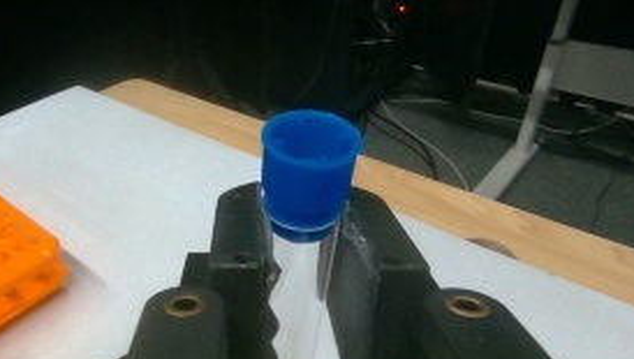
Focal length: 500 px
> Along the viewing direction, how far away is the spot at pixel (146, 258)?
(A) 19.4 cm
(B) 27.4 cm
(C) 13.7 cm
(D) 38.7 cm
D
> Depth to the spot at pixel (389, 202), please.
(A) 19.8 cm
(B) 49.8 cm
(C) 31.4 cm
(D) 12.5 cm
B
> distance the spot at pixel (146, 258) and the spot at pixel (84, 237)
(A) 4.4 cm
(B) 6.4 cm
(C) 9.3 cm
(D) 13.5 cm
B
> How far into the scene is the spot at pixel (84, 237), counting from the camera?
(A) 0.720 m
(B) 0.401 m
B
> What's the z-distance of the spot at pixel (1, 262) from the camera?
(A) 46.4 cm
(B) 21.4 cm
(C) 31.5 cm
C
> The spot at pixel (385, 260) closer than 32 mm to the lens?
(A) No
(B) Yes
A
